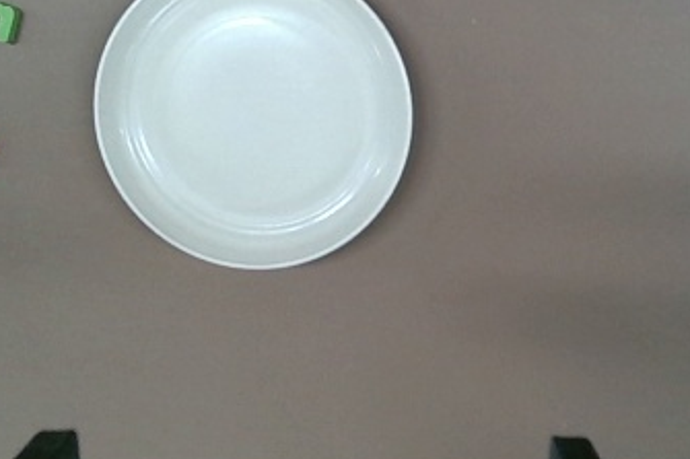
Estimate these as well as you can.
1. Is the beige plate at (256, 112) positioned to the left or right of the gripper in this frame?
left
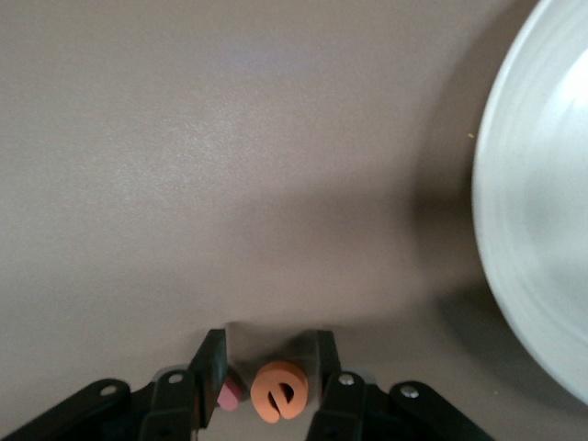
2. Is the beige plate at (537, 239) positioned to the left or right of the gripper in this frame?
right
